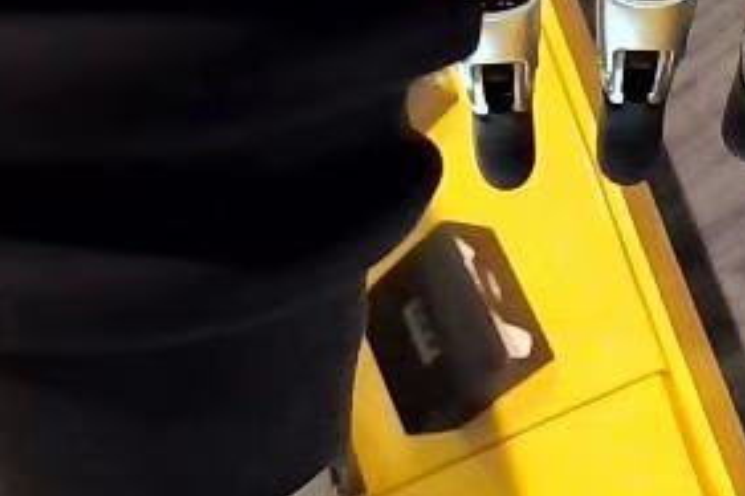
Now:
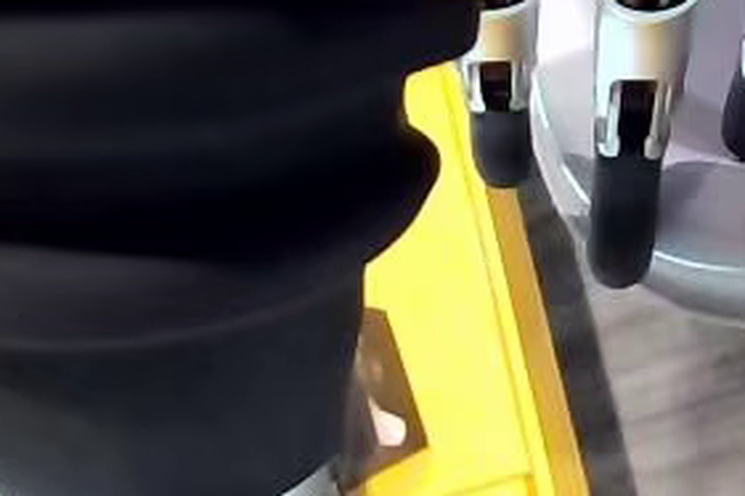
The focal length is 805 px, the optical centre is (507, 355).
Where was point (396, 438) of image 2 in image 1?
[523, 350]
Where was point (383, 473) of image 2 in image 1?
[512, 390]
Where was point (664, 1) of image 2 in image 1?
on the gripper
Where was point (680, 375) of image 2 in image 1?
out of view
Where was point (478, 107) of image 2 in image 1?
on the gripper
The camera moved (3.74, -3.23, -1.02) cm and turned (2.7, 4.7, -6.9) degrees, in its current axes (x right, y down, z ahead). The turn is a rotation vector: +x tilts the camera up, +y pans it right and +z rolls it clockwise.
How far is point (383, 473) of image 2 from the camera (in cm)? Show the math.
Same point in image 1: (512, 390)
Lens distortion: small
With the camera's turn undone = (512, 390) rotated by (-2.7, -4.7, 6.9) degrees = (439, 425)
Shift in x = 439 − 383 = 56 px
Pixels from centre = 439 − 507 = -68 px
Depth = (focal length × move right − pixels from centre × move ahead) ÷ shift = (805 × 3.74 − (-68) × (-1.02)) ÷ 56 = (3010.7 − 69.36) ÷ 56 = 2941.34 ÷ 56 = 52.5 cm
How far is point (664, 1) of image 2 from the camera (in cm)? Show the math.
Same point in image 1: it moves with the camera, so can't triangulate
Depth ≈ 11.7 cm
